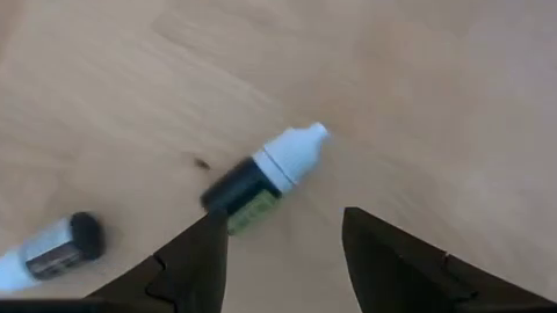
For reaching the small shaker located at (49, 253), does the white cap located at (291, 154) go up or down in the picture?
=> Down.
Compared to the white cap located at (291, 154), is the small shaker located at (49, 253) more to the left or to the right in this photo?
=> Left.
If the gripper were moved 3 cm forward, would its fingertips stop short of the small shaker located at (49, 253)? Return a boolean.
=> False
